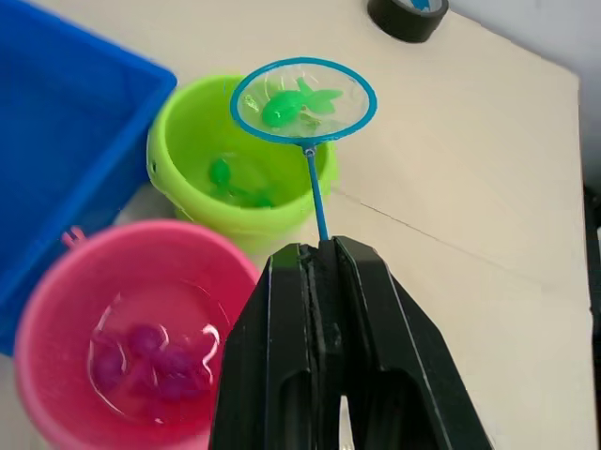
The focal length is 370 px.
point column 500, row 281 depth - 340 mm
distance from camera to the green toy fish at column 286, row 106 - 197 mm
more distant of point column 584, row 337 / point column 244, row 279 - point column 584, row 337
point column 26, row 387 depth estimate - 139 mm
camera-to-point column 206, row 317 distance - 233 mm
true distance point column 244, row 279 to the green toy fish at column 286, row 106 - 96 mm
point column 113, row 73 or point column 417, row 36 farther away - point column 417, row 36
